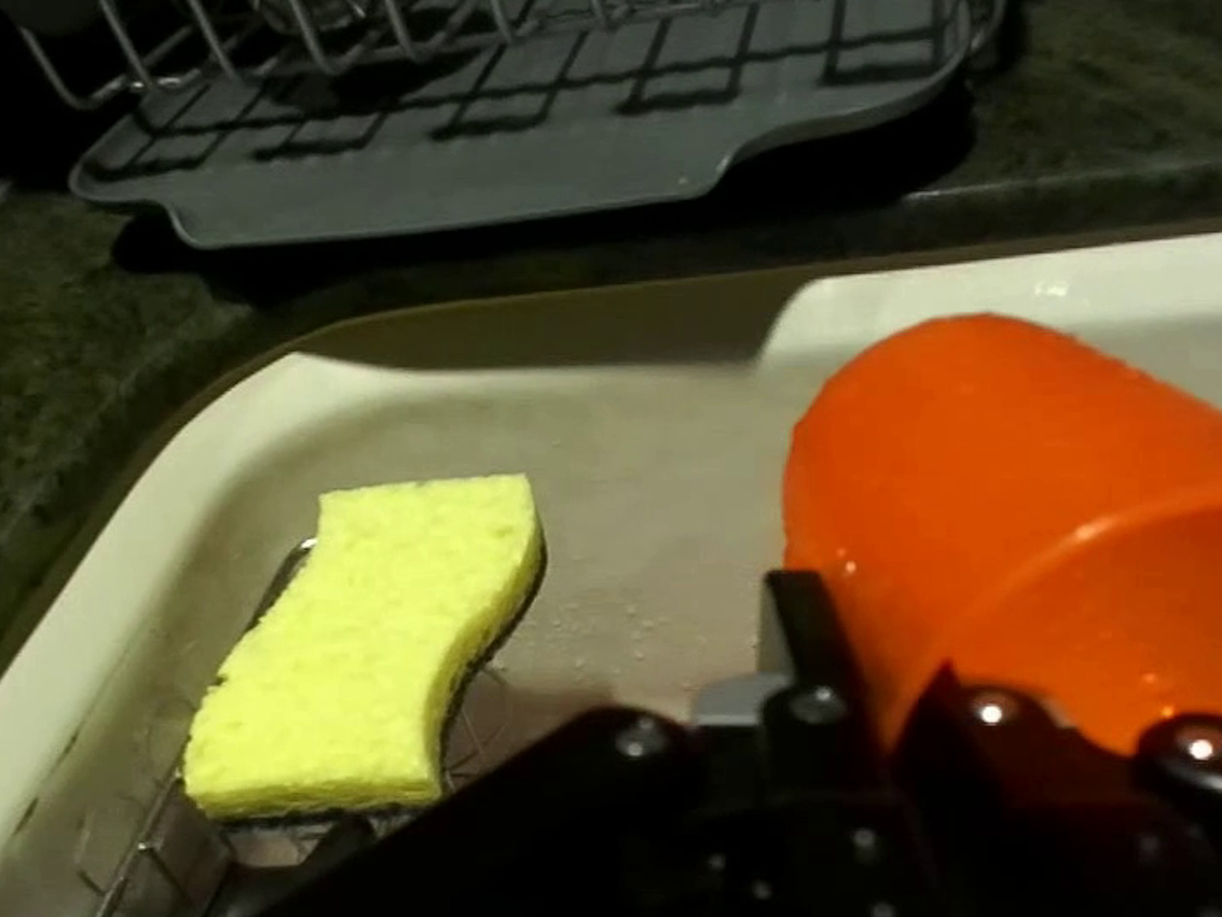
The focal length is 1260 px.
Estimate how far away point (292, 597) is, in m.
0.36
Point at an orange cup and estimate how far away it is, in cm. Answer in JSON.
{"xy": [1019, 467], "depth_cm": 15.0}
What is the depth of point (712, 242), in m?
0.39
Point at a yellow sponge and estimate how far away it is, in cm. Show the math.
Location: (380, 642)
Opposite edges: (256, 868), (471, 478)
Apparent size = √((471 - 256)² + (868 - 478)²) = 445 px
Actual size ≈ 12.8 cm
Depth = focal length × actual size / apparent size = 1260 × 12.8 / 445 = 36.2 cm
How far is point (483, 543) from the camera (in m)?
0.37
